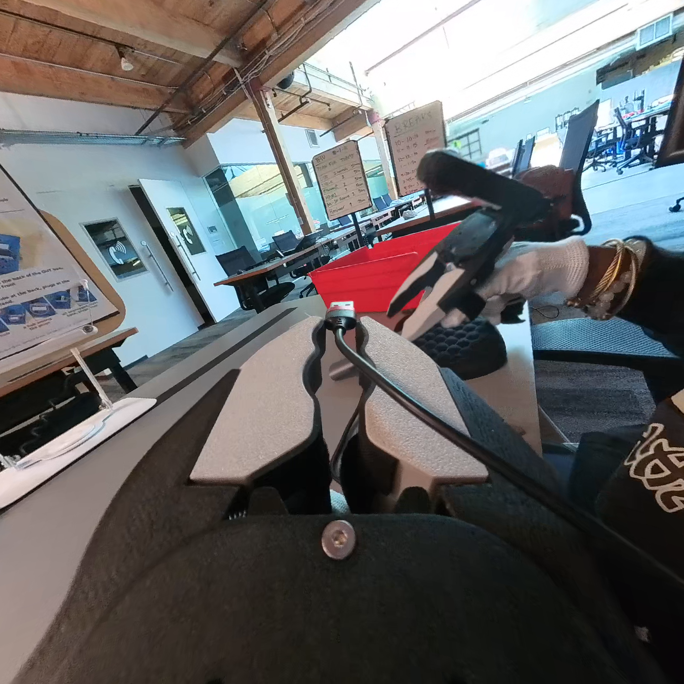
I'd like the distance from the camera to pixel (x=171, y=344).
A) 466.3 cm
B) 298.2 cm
A)
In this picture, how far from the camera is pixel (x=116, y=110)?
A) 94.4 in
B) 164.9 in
B)
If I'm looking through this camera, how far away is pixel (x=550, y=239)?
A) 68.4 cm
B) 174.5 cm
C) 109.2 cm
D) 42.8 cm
B)
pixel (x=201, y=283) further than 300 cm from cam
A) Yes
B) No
A)
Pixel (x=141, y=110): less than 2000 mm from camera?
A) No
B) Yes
A)
